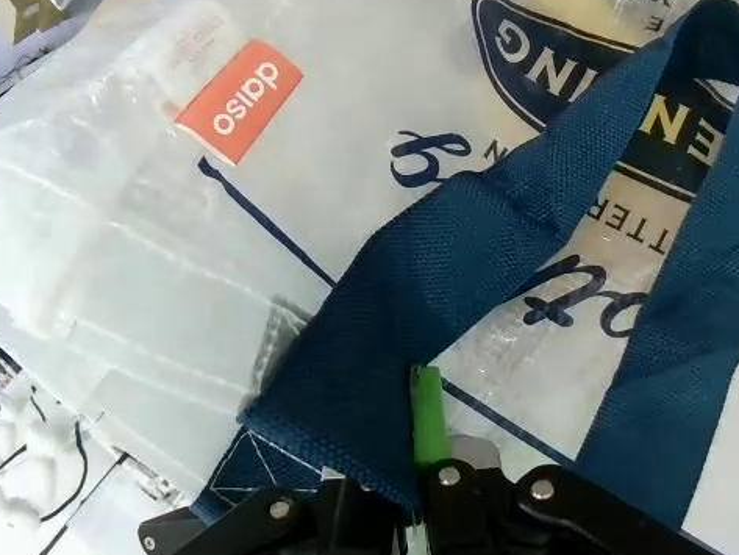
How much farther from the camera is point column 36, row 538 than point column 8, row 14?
~0.62 meters
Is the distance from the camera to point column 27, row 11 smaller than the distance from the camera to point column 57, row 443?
Yes
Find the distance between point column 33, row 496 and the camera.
~2.05 meters
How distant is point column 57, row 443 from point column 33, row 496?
~0.27 meters
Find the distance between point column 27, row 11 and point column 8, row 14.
~0.08 meters
